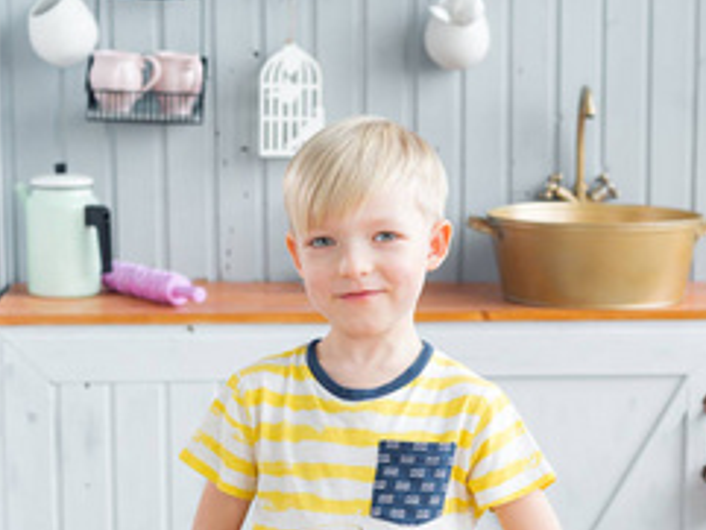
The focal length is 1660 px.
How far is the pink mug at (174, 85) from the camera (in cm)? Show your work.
Edges: (177, 52), (177, 119)
Actual size ~ 11.6 cm
Apparent size = 119 - 52 = 67 px
Distance = focal length * actual size / apparent size = 1660 * 11.6 / 67 = 287.4 cm
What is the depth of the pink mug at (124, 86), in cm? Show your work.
Edges: (87, 76), (160, 76)
Actual size ~ 12.6 cm
Apparent size = 160 - 87 = 73 px
Distance = focal length * actual size / apparent size = 1660 * 12.6 / 73 = 286.5 cm
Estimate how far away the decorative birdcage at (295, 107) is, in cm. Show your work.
Edges: (290, 43), (290, 158)
Actual size ~ 20.6 cm
Apparent size = 158 - 43 = 115 px
Distance = focal length * actual size / apparent size = 1660 * 20.6 / 115 = 297.4 cm
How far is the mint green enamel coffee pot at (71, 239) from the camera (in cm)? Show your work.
Edges: (62, 163), (69, 297)
Actual size ~ 22.6 cm
Apparent size = sqrt((69 - 62)**2 + (297 - 163)**2) = 134 px
Distance = focal length * actual size / apparent size = 1660 * 22.6 / 134 = 280.0 cm
